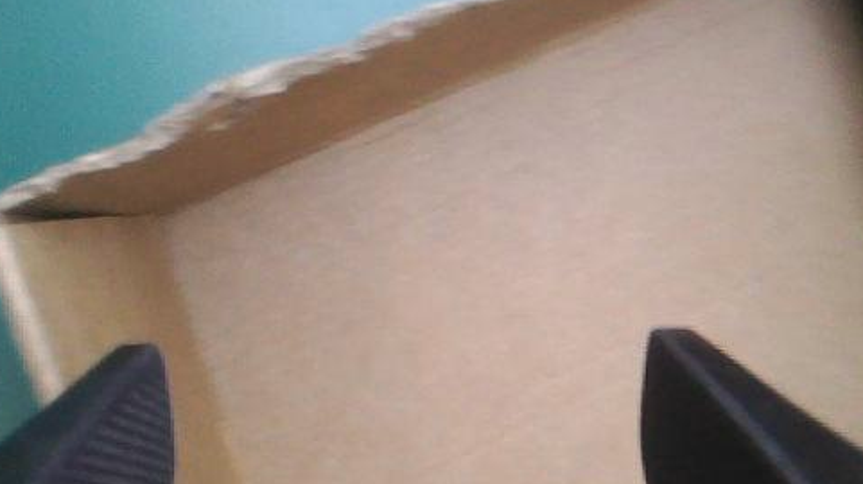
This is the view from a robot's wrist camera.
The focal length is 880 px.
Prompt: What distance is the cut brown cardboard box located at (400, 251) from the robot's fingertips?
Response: Looks like 13.6cm.

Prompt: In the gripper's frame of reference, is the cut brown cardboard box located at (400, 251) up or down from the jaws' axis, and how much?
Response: Move 4.2cm down.

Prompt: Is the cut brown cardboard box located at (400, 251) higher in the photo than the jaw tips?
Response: Yes.

